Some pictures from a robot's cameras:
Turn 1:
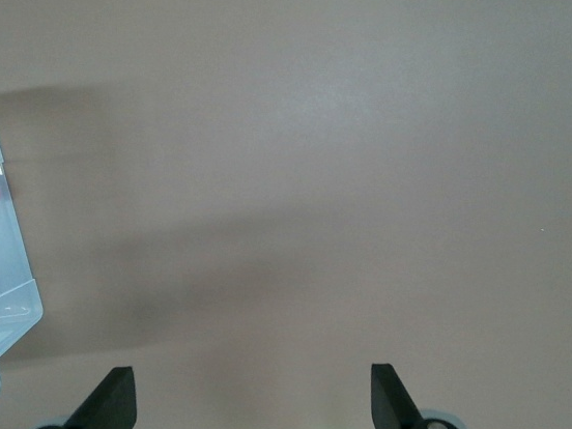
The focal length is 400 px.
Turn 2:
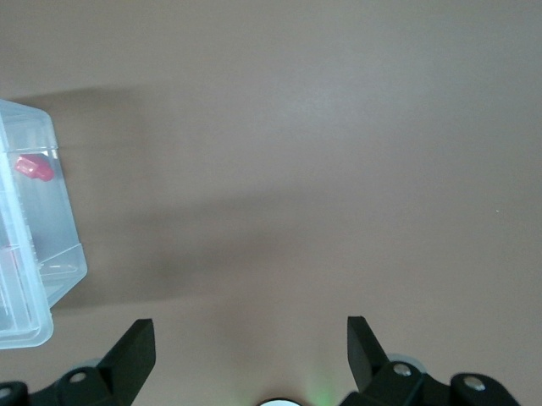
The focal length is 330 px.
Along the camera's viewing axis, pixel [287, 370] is 68.7 centimetres out.
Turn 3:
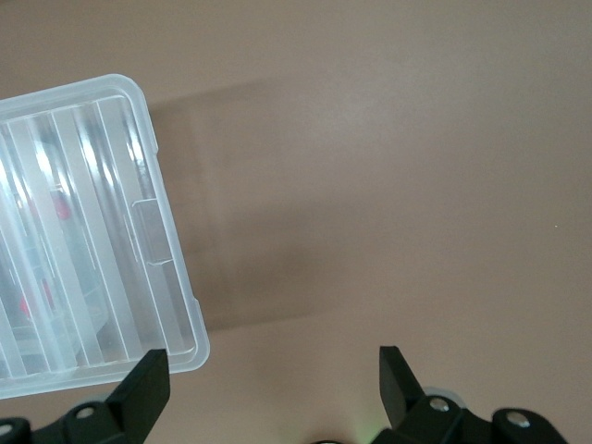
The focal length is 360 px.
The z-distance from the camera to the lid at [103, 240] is 54.8 centimetres.
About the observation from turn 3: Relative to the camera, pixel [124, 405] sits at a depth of 11.4 centimetres.
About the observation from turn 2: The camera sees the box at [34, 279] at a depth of 46.6 centimetres.
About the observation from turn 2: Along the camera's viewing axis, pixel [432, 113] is 57.9 centimetres out.
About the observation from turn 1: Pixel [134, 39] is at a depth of 57.8 centimetres.
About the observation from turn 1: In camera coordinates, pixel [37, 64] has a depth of 58.4 centimetres.
